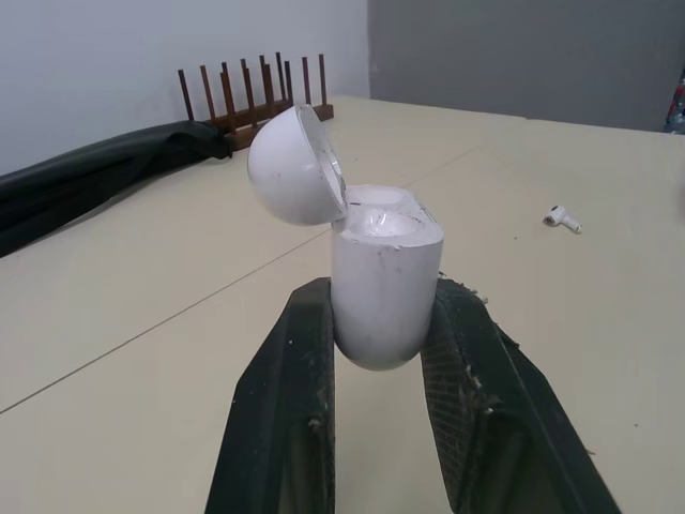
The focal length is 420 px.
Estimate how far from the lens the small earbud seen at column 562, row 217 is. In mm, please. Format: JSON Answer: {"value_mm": 318}
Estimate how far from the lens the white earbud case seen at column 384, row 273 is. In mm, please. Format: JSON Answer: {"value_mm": 72}
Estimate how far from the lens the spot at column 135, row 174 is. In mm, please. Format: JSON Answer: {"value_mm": 448}
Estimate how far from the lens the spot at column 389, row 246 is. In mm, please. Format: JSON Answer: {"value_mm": 71}
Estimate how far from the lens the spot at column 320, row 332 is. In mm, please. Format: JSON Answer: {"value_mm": 70}
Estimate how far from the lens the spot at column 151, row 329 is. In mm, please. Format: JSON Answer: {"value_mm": 258}
